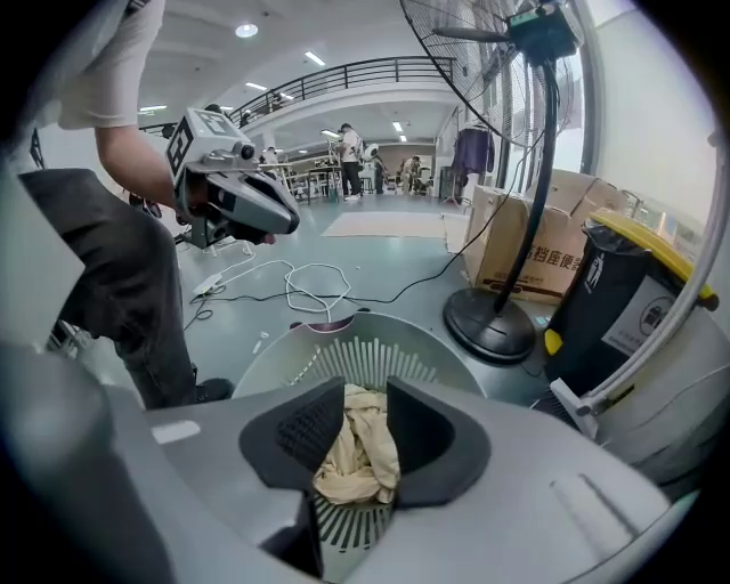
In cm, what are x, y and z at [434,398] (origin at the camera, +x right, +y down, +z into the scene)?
(3.3, 5.0, 7.3)

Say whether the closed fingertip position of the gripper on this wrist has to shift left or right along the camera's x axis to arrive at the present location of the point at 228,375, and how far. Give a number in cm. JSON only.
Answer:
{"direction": "left", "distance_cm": 44.9}

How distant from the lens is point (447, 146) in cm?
280.7

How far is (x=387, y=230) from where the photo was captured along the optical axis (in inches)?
58.55

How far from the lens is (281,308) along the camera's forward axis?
71.7cm

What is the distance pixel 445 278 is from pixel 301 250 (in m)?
0.994

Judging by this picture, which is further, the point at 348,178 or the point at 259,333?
the point at 348,178

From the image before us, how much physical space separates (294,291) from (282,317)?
179mm

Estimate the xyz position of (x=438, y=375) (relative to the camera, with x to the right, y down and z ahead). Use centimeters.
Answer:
(11.4, 12.7, 24.4)

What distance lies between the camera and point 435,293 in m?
0.763

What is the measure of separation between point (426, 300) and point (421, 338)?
1.640ft

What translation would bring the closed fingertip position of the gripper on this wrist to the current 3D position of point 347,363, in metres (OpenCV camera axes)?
(-0.032, 0.090, 0.239)

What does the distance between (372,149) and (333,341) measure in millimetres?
3793

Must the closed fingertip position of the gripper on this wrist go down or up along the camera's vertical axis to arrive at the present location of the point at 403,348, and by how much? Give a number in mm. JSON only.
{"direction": "down", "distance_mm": 42}

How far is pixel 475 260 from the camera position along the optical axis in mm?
784

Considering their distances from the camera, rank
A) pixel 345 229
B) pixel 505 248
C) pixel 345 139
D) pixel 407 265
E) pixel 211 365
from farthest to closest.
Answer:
pixel 345 139
pixel 345 229
pixel 407 265
pixel 505 248
pixel 211 365

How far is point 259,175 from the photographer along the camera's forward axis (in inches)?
6.17

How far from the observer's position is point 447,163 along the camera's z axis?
2886 millimetres

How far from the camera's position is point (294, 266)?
1020 mm

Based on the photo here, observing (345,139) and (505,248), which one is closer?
(505,248)

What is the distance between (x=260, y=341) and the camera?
0.573 m

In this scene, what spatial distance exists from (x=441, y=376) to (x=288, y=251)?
4.254 ft

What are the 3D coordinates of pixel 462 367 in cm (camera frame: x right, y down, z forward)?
(12.8, 9.7, 20.2)

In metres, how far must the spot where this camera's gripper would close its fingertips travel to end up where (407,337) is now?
0.192

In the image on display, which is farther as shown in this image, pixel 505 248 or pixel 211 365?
pixel 505 248

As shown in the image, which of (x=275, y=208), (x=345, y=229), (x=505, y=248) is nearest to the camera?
(x=275, y=208)

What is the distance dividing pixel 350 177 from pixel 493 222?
10.812 ft
